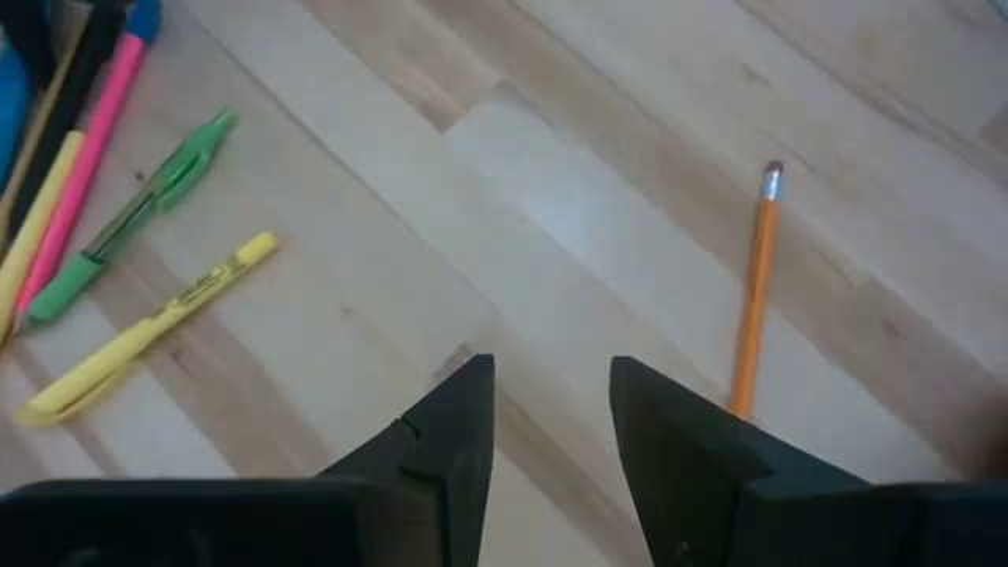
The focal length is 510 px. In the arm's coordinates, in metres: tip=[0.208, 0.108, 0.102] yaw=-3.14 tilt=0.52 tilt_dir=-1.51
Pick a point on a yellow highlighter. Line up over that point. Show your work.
Yellow highlighter: pixel (100, 372)
Going straight down, the gripper lands at: (537, 370)
Error right in the image ≈ -0.198 m
Error up in the image ≈ -0.002 m
Image right, in the arm's axes = (cos(yaw), sin(yaw)) = (cos(-3.14), sin(-3.14)) = (-1.000, -0.002)
Image up, in the arm's axes = (-sin(yaw), cos(yaw)) = (0.002, -1.000)
Move = error right × image right + error up × image up = -0.198 × (-1.000, -0.002) + (-0.002) × (0.002, -1.000) = (0.198, 0.002) m
New position = tip + move = (0.208, 0.108) + (0.198, 0.002) = (0.406, 0.110) m
Distance to move = √(0.198² + 0.002²) = 0.198 m
Lined up before the move (within 0.02 m)? 0.198 ≥ 0.02, so no
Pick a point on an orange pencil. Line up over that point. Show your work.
Orange pencil: pixel (750, 336)
Going straight down, the gripper lands at: (537, 370)
Error right in the image ≈ 0.096 m
Error up in the image ≈ 0.016 m
Image right, in the arm's axes = (cos(yaw), sin(yaw)) = (cos(-3.14), sin(-3.14)) = (-1.000, -0.002)
Image up, in the arm's axes = (-sin(yaw), cos(yaw)) = (0.002, -1.000)
Move = error right × image right + error up × image up = 0.096 × (-1.000, -0.002) + 0.016 × (0.002, -1.000) = (-0.096, -0.016) m
New position = tip + move = (0.208, 0.108) + (-0.096, -0.016) = (0.112, 0.092) m
Distance to move = √((-0.096)² + (-0.016)²) = 0.097 m
Lined up before the move (within 0.02 m)? 0.097 ≥ 0.02, so no
